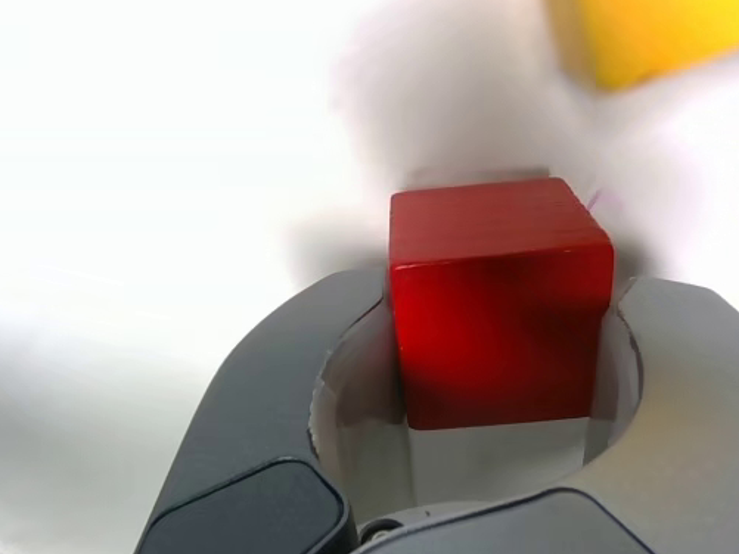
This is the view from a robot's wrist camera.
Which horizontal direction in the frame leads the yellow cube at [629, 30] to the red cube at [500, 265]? Left
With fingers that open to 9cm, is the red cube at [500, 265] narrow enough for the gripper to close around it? Yes
